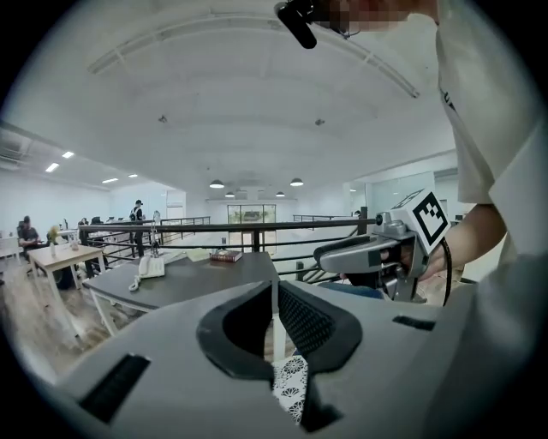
> Need depth of point (204,230) from the camera.
1233 millimetres
> 500 millimetres — is the book located at (224,255) closer than that to the camera? (yes/no)
no
> Please tell me the depth of point (204,277) as seen from the camera.
688 millimetres
> Say which is nearer to the lens: point (251,226) or point (353,221).
point (251,226)
> How far away does point (200,283) sit from the point where this was shot?
613 millimetres
